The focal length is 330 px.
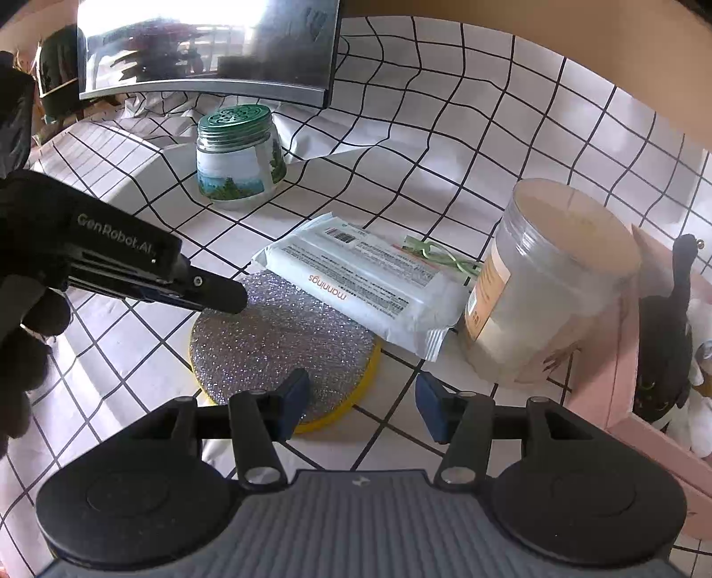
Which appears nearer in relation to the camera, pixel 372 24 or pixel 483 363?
pixel 483 363

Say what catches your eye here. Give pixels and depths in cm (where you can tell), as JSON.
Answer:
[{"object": "green-lidded jar", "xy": [238, 155], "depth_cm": 23.1}, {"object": "pink box", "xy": [623, 391], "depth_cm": 11.3}, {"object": "dark plush toy", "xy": [663, 333]}, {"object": "tan-labelled jar", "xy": [547, 285], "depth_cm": 12.5}, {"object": "white wipes pack", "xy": [360, 285], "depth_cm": 19.2}, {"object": "monitor", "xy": [204, 45], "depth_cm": 24.6}]

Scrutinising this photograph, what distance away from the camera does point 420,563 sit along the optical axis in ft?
0.12

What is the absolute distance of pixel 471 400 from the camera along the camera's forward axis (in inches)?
3.53

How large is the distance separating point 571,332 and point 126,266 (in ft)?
0.61

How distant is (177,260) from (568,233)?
15.6 cm

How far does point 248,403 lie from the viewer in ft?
0.28

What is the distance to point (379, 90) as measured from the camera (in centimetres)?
29.1

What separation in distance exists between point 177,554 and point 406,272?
19.1cm

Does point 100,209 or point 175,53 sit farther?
point 175,53

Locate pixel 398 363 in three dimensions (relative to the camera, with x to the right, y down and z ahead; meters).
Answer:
(0.021, 0.034, 0.187)

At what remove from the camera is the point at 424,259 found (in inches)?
8.94

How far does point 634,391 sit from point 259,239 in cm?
26.1

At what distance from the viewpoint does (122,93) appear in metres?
0.37

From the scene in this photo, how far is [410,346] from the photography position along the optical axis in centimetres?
17.9

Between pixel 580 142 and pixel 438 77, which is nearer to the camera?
pixel 580 142

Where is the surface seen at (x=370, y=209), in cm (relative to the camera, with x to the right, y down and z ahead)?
(0.8, -8.2, 28.2)

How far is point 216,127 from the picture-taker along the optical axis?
21.7cm
